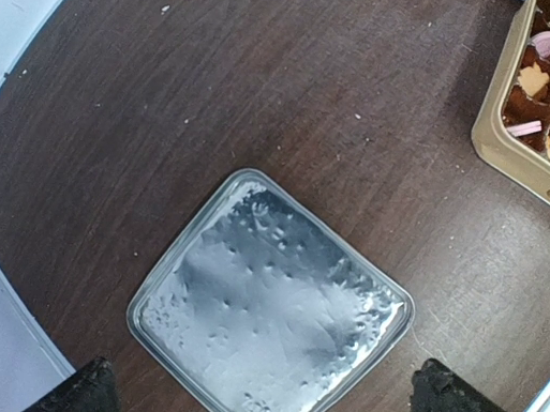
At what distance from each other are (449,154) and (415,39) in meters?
0.11

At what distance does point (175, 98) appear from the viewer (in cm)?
32.2

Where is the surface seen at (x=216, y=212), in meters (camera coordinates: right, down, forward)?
(-0.049, 0.005, 0.300)

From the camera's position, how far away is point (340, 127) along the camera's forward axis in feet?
0.96

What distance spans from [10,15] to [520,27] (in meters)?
0.58

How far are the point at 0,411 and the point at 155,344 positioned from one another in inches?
7.31

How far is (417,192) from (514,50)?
0.481 ft

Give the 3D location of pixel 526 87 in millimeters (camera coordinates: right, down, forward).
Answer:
(206, -95, 234)

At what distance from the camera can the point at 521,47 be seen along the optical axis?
0.711 ft

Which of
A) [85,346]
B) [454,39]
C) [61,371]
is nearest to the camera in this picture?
[454,39]

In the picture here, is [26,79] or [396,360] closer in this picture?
[396,360]

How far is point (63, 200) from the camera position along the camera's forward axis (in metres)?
0.33

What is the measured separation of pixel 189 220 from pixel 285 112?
0.410 ft

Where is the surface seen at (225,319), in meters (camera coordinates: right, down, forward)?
(-0.041, 0.095, 0.290)

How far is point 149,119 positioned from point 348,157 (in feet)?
0.62

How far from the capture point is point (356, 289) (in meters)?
0.27

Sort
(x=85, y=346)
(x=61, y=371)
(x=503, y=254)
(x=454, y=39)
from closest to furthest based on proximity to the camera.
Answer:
1. (x=503, y=254)
2. (x=454, y=39)
3. (x=85, y=346)
4. (x=61, y=371)

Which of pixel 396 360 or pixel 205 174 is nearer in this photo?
pixel 396 360

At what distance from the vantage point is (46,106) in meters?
0.35

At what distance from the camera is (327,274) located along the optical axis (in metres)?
0.28

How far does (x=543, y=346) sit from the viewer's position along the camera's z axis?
0.24 meters

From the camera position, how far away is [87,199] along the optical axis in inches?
12.94

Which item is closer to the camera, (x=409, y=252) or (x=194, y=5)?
(x=409, y=252)
